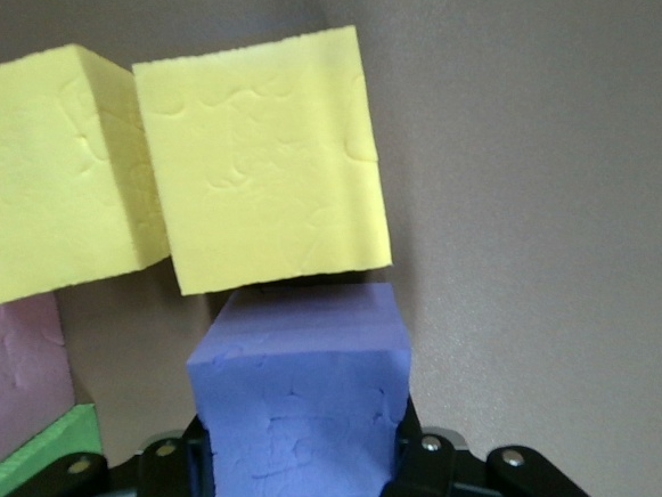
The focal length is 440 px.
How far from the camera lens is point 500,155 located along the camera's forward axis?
0.173m

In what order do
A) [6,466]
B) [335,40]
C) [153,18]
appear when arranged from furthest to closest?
[153,18] > [6,466] > [335,40]

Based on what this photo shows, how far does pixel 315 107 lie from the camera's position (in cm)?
11.6

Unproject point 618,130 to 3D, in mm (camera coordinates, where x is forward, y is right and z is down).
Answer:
(170, 114, -47)

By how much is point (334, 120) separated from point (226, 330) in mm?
70

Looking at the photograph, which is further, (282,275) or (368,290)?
(368,290)

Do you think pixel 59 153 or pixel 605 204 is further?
pixel 605 204

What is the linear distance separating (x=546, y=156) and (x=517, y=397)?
0.330ft

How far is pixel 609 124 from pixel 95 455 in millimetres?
205

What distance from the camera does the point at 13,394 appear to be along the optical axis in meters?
0.162

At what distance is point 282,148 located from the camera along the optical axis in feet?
0.387

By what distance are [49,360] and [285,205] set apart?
0.133 metres

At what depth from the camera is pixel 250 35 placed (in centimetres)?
17.1

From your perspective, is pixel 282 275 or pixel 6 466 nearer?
pixel 282 275

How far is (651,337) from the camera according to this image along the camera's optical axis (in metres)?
0.180

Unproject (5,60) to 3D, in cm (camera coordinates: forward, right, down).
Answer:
(17.6, -13.0, -7.5)

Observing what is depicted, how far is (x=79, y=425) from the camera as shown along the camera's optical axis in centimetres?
18.4

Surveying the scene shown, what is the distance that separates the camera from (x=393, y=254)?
7.08 inches

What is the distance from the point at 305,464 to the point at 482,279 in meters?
0.101

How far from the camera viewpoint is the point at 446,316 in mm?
182

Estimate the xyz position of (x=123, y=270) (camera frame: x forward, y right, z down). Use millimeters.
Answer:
(125, -59, 6)

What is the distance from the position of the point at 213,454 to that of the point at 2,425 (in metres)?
0.086

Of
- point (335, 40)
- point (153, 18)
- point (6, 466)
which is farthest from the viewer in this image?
point (153, 18)
